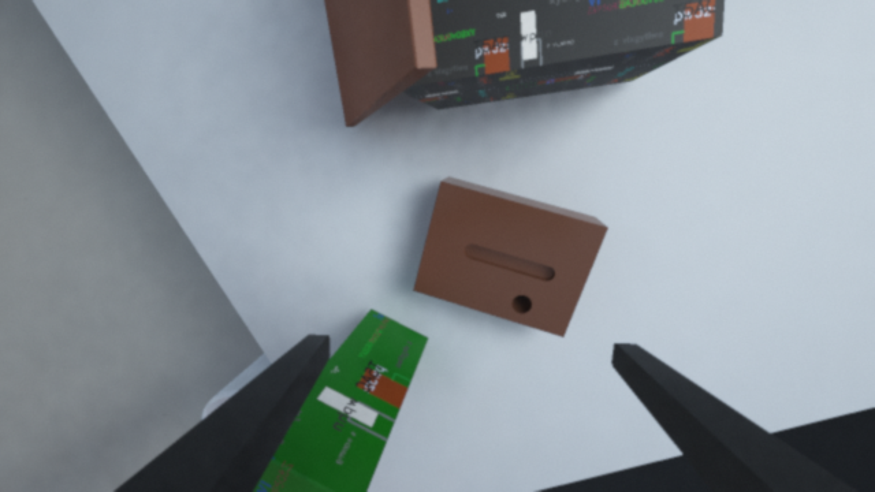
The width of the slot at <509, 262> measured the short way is 0.9 centimetres.
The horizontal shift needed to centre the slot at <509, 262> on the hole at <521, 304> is 2.6 centimetres.
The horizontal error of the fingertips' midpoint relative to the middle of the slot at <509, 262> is 1.3 centimetres.
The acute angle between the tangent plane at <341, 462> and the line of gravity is 0 degrees.
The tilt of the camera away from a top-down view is 19 degrees.
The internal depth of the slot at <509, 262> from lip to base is 0.5 centimetres.
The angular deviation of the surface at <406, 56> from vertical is 32 degrees.
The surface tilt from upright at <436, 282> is 90 degrees.
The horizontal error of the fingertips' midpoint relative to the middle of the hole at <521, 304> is 3.0 centimetres.
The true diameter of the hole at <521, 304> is 1.1 centimetres.
